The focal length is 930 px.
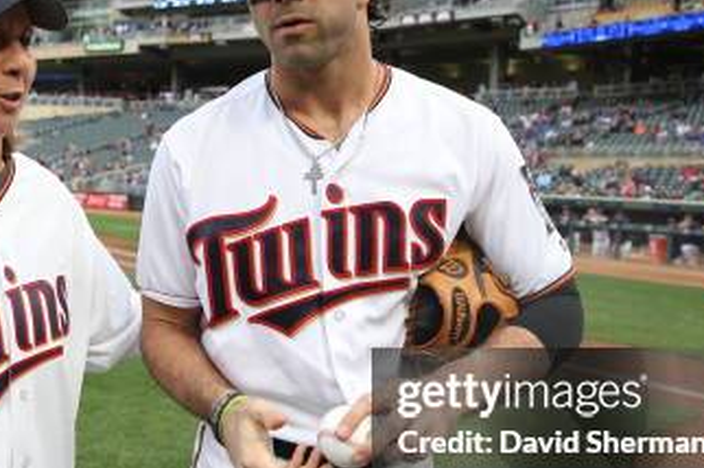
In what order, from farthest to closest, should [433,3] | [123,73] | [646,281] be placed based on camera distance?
[123,73], [433,3], [646,281]

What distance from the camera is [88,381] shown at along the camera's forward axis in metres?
8.43

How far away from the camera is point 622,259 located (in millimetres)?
24062

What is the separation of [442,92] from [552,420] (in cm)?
88

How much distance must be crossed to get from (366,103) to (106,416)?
562cm

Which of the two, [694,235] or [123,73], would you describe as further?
[123,73]

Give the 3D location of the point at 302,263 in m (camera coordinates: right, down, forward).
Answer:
(-0.12, 0.07, 2.19)

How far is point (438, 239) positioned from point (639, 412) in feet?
1.93

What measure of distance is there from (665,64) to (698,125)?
10833mm

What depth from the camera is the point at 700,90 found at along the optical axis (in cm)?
3558

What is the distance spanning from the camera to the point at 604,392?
2.03 m

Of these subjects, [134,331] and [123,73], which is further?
[123,73]

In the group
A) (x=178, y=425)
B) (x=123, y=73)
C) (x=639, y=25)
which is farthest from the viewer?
(x=123, y=73)

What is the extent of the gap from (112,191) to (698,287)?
26.2 meters

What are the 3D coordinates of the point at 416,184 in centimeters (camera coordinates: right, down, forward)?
(15, -12, 226)

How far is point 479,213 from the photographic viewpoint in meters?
2.35

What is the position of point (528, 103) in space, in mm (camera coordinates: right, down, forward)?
(7431, -5535, 41004)

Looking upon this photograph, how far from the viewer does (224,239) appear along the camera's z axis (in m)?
2.20

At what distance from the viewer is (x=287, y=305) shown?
218cm

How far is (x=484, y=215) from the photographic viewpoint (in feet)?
7.69

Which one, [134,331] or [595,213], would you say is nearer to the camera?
[134,331]

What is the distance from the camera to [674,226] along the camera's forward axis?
78.7 ft

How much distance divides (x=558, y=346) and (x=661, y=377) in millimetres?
254
